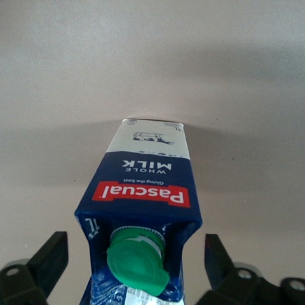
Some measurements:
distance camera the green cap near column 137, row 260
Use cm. 12.4 cm
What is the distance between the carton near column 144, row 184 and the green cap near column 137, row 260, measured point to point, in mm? 49 mm
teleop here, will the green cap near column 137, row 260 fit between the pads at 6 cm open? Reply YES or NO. YES
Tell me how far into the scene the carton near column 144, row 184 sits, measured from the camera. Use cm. 15.9 cm
